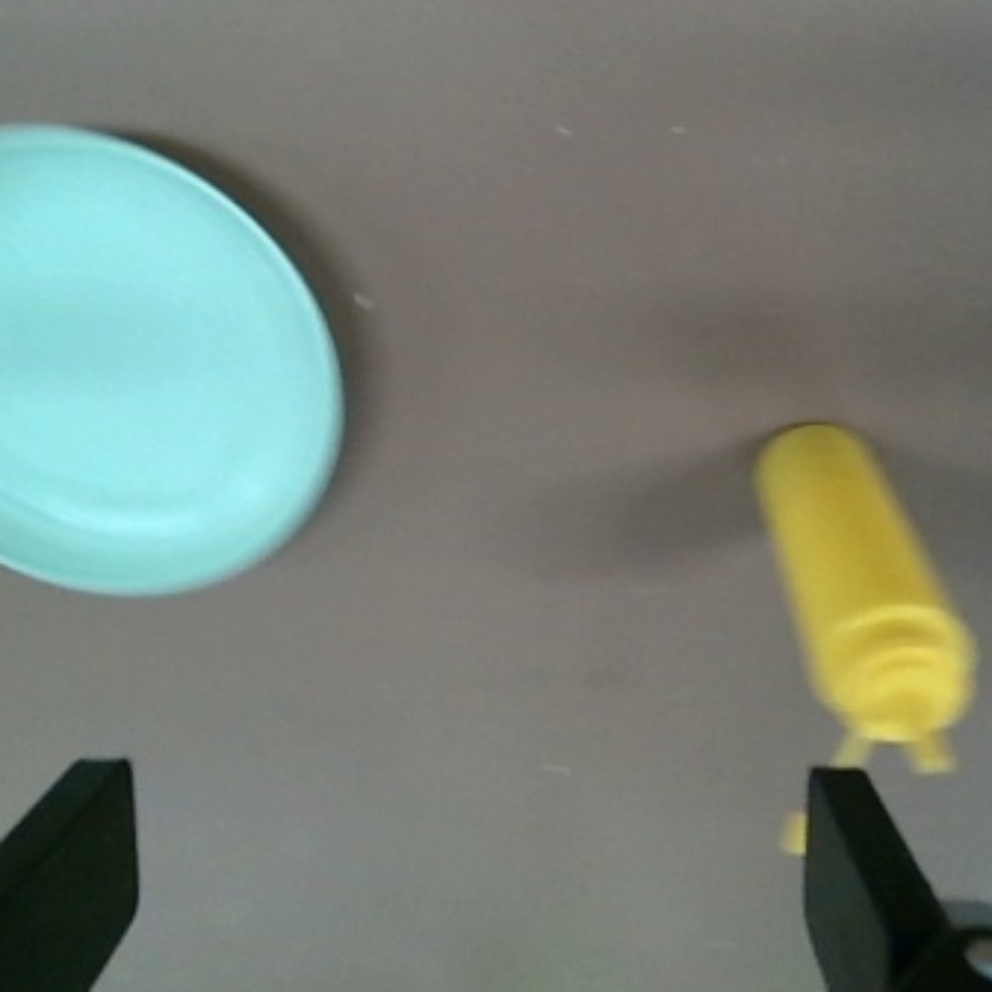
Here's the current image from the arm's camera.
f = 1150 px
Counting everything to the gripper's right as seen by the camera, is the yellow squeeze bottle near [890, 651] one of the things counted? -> yes
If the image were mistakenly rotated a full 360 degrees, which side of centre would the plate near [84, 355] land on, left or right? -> left
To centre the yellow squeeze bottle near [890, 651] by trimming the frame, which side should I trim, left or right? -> left
